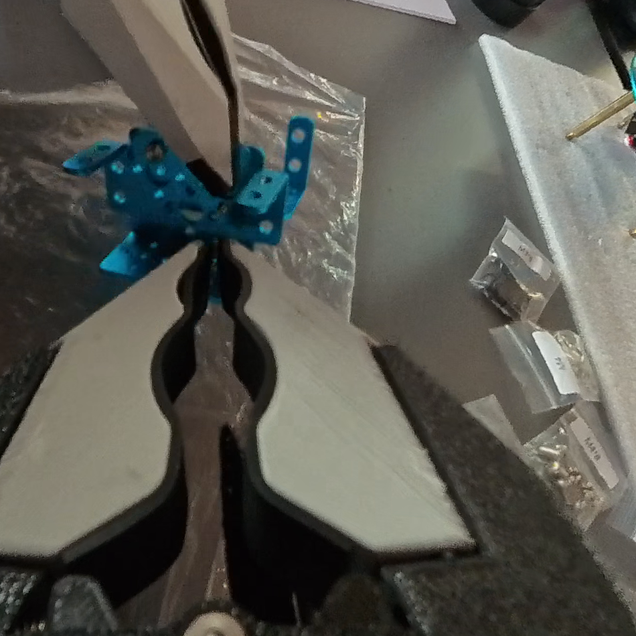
The image puts point 464,367 at a depth of 245 mm.
In camera coordinates, point 116,313 has a depth of 99 mm.
When point 395,338 and point 274,318 are compared by camera distance, the farther is point 395,338.
As far as I can tell, point 171,67 is 119 mm from the camera.
Of the pair point 71,223 and point 186,128, the one farther out is point 71,223.
Measured point to point, point 171,67 and point 186,128 are 15 mm apart.
